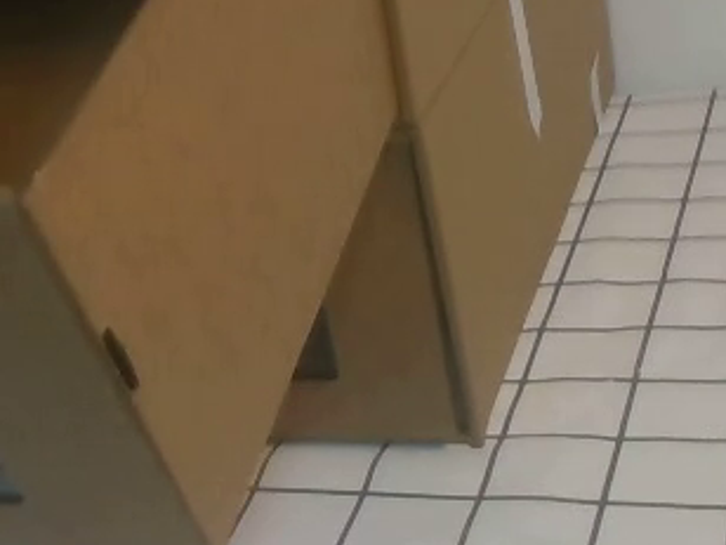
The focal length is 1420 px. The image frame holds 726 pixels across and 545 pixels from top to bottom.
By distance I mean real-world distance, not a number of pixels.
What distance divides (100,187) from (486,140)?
0.278 metres

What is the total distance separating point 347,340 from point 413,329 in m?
0.029

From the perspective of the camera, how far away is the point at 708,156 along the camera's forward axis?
734 mm

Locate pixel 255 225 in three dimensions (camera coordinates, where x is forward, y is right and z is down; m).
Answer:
(0.384, -0.029, -0.013)

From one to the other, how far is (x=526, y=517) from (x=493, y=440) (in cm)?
5.2

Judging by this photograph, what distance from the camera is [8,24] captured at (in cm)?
57.1

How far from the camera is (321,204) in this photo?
42.6 centimetres

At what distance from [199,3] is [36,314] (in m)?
0.091

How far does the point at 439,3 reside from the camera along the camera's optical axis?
503mm

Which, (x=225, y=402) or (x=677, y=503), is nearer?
(x=225, y=402)

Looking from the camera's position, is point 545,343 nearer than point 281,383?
No

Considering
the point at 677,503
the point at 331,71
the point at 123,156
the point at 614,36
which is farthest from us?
the point at 614,36

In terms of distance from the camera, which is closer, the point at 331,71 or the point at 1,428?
the point at 1,428

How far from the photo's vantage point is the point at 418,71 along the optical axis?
484 millimetres

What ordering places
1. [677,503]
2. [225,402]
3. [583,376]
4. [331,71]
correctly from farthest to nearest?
[583,376] > [677,503] > [331,71] > [225,402]

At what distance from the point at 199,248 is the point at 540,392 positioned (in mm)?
267

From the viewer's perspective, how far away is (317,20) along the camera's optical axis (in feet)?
1.376

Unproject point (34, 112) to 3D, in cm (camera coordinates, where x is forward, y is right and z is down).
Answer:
(51.9, -11.7, -5.7)

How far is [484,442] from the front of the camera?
566 mm

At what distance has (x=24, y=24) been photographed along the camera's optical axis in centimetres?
56.7

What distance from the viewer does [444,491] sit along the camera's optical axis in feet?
1.789

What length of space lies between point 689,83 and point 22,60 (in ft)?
1.313

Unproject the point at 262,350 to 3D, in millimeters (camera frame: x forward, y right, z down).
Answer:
(390, -28, 21)
